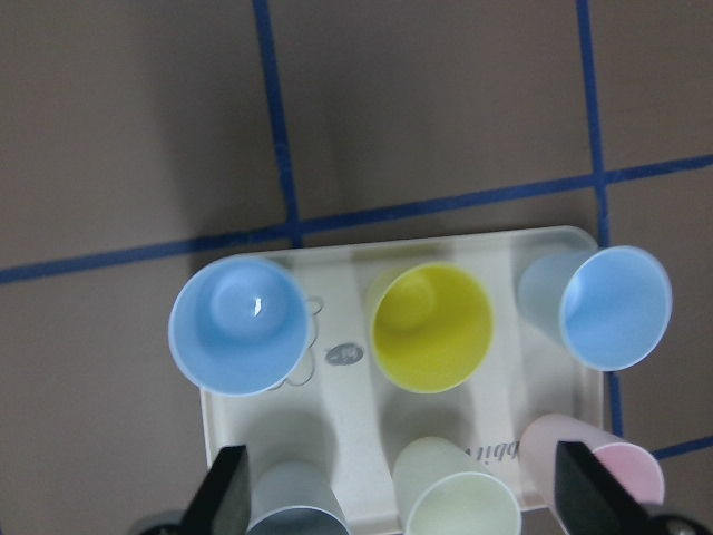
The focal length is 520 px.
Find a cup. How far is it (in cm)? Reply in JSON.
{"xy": [603, 301], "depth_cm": 36.9}
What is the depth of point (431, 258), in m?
0.381
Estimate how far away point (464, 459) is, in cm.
34.4
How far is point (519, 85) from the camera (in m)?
0.383
